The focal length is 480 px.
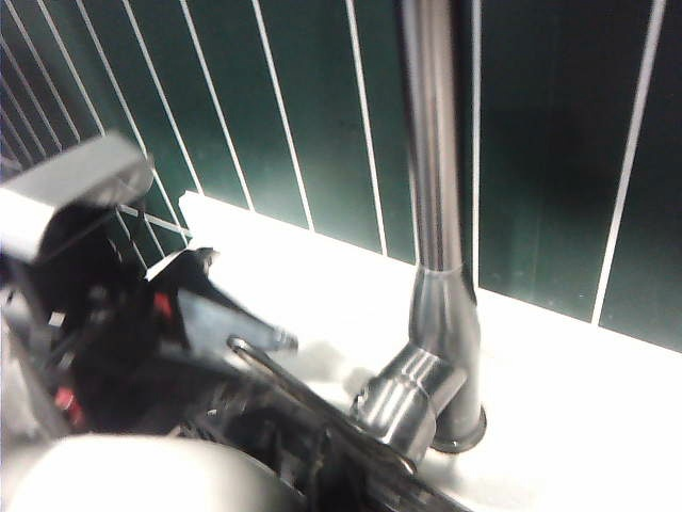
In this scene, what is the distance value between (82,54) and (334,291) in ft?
1.16

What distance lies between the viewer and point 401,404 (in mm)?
241

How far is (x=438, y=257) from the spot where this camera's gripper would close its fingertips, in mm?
145

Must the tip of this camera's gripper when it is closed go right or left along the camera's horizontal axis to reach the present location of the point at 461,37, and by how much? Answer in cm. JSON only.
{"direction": "right", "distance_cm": 4.9}

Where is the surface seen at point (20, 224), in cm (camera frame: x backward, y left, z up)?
(-18.1, 12.1, 1.1)

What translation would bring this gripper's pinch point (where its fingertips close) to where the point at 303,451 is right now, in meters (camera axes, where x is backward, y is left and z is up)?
(-0.223, 0.020, -0.092)

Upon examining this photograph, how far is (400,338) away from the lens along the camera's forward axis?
38.8cm

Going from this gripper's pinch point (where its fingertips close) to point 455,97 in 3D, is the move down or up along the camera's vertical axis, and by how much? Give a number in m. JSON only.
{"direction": "up", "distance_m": 0.095}

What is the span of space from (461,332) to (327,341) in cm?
17.0

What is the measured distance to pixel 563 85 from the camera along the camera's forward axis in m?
0.23

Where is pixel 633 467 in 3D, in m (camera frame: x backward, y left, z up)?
(-0.289, -0.170, -0.127)

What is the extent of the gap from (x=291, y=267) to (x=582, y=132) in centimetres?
29.1

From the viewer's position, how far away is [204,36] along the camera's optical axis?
36.7 cm

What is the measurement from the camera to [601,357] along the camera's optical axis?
29.9 centimetres

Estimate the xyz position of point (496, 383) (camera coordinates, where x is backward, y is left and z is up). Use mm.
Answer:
(-350, -107, -93)

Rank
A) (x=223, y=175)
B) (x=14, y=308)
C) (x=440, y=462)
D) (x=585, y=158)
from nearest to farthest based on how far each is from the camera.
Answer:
(x=14, y=308), (x=585, y=158), (x=440, y=462), (x=223, y=175)

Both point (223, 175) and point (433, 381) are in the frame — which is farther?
point (223, 175)

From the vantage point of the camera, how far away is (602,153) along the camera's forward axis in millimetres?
240

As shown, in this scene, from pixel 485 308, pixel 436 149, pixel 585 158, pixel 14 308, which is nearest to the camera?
pixel 436 149

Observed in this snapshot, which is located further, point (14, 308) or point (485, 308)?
point (485, 308)

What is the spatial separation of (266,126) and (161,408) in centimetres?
23.5

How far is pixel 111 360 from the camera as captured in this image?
211mm

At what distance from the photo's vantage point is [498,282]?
33.0 cm

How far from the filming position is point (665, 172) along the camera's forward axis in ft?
0.75

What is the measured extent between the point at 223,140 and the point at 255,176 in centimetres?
4.2

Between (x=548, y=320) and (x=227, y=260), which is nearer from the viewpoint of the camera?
(x=548, y=320)

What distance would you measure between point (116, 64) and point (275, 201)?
0.21 metres
